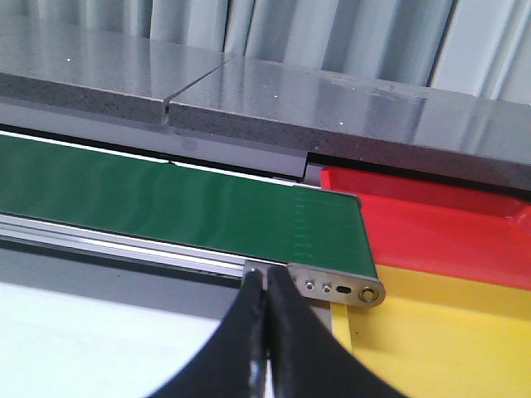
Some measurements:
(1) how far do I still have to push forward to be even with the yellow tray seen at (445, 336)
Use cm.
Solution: 20.0
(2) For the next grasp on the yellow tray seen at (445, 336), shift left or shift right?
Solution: right
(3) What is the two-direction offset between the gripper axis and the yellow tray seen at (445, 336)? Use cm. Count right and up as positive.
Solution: (16.2, -18.3)
